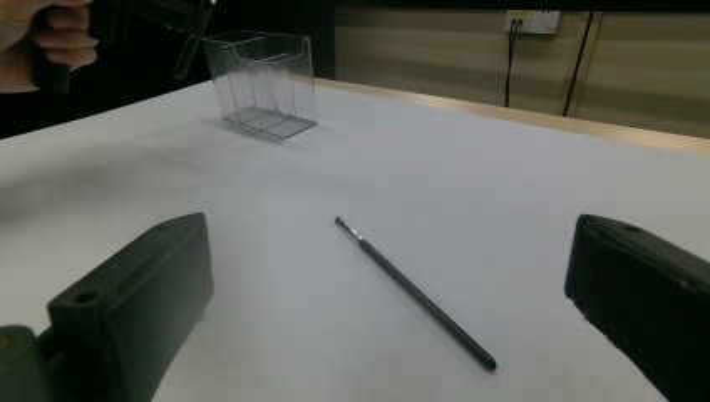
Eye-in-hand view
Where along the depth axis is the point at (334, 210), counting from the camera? around 11.6 in
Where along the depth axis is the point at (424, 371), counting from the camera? around 6.9 in
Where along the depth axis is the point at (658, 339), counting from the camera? around 2.6 in
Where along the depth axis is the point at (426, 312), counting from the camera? around 8.1 in
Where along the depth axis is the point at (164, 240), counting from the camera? around 2.8 in
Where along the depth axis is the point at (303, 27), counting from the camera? around 49.7 in
